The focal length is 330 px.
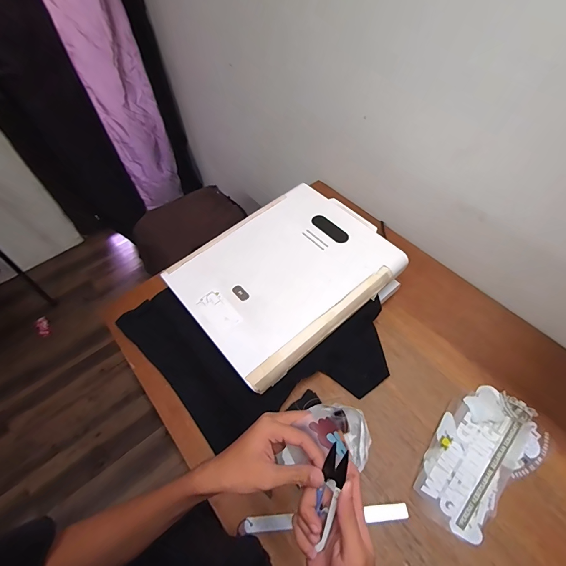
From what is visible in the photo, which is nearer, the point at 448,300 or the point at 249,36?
the point at 448,300

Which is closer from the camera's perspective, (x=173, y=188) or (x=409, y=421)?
(x=409, y=421)

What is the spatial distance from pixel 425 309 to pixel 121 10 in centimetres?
196.7

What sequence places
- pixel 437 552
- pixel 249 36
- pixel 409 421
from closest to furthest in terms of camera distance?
pixel 437 552 → pixel 409 421 → pixel 249 36

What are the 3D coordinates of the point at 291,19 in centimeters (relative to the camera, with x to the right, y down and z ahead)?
(4.4, -143.3, 178.8)

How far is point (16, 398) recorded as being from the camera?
1.623m

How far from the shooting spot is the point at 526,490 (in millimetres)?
685

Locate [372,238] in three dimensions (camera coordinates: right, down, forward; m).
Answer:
(0.234, -0.115, 0.854)

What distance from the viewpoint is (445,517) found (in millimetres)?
672

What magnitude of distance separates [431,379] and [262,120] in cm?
201.7

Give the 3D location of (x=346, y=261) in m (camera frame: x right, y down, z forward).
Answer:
(0.158, -0.054, 0.821)

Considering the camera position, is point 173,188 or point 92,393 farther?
point 173,188

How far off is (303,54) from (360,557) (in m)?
2.214

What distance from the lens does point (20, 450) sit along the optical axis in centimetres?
149.7

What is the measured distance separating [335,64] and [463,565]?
7.279ft

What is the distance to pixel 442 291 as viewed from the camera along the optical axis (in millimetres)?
971

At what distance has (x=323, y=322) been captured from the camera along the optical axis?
0.736 metres

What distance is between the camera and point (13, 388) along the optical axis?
1.650 meters

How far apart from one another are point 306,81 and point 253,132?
485mm

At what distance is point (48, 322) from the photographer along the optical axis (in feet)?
6.022

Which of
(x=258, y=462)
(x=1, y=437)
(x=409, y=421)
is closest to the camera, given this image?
(x=258, y=462)

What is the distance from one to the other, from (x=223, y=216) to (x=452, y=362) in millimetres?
1103

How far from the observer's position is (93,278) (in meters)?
2.023
